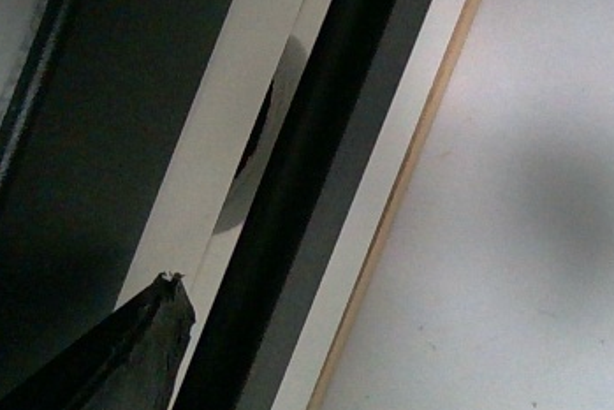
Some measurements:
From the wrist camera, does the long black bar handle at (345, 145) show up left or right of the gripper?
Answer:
From what I can see, left.
